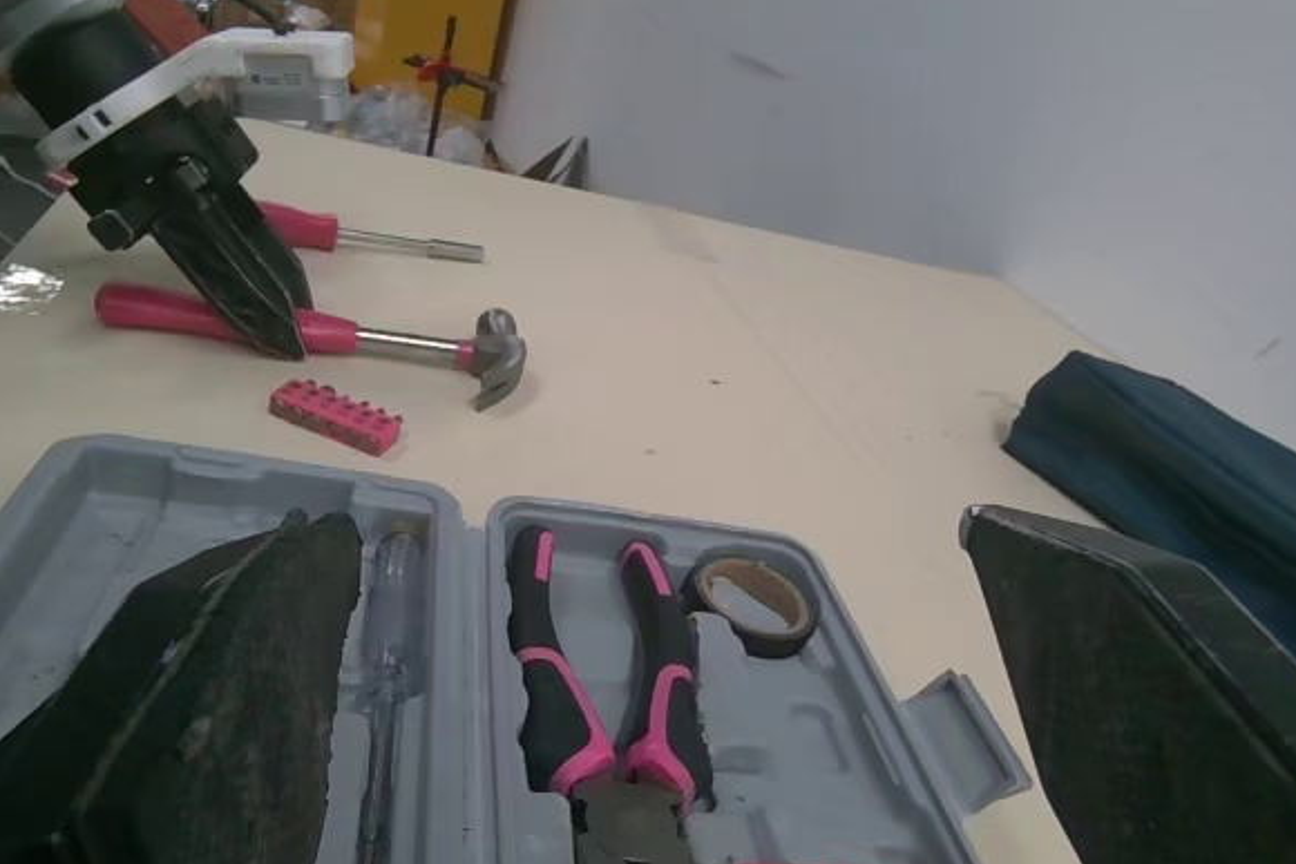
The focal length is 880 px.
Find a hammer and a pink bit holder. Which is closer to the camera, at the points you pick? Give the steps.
Hammer: pixel (494, 353), depth ≈ 38.9 cm
Pink bit holder: pixel (316, 407), depth ≈ 32.9 cm
Depths: 32.9 < 38.9
Closer to the camera: pink bit holder
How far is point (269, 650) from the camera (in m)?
0.07
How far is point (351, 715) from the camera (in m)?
0.21
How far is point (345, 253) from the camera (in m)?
0.48
